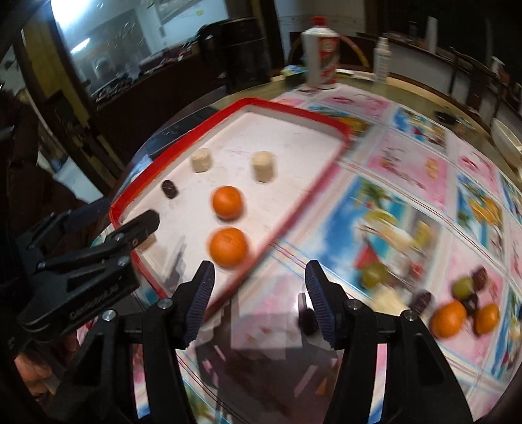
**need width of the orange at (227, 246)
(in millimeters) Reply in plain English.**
About 34 mm.

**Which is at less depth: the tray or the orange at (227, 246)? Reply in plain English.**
The orange is nearer the lens.

